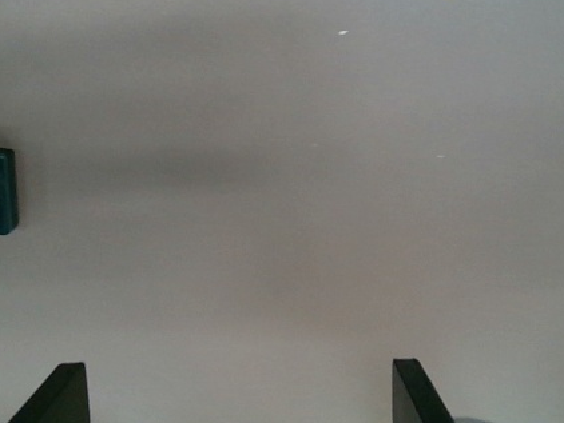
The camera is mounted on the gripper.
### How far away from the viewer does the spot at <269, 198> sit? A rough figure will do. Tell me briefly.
Maybe 474 mm.

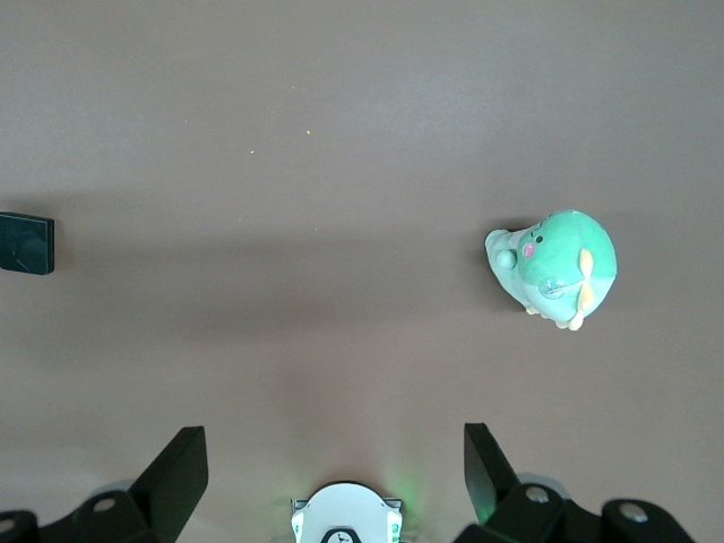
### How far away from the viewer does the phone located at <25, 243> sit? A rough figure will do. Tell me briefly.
Maybe 628 mm.

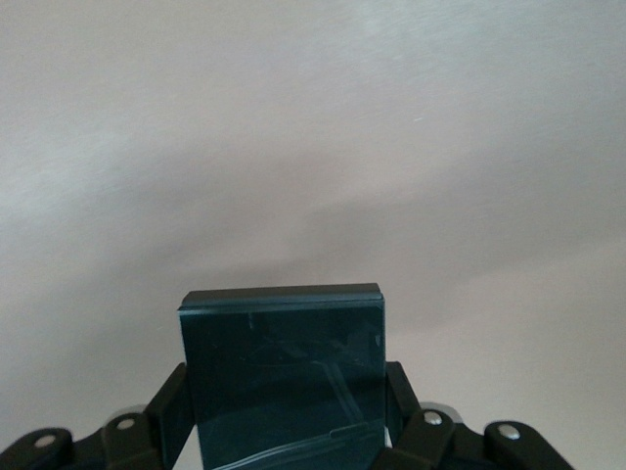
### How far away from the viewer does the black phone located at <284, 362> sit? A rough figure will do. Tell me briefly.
Maybe 130 mm.

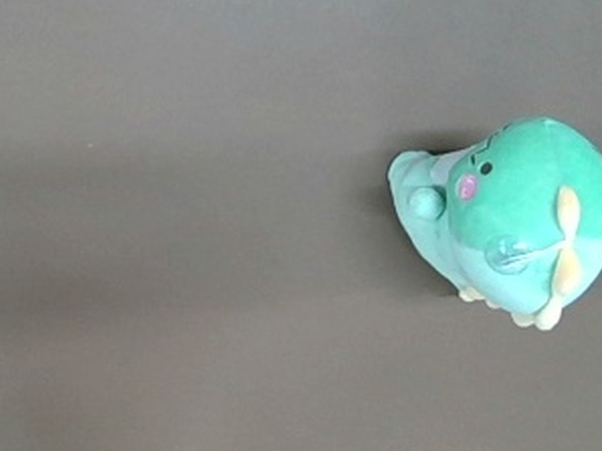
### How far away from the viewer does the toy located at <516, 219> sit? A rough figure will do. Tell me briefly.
Maybe 496 mm.

